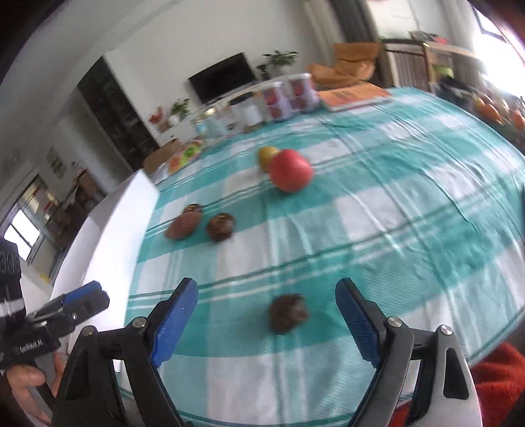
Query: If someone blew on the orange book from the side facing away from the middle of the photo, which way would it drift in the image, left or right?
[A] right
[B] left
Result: B
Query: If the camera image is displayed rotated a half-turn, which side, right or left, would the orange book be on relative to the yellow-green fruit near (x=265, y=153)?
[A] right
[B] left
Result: B
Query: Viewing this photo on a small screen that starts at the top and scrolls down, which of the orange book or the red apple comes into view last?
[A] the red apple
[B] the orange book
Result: A
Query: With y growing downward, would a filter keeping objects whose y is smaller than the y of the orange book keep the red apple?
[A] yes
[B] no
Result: B
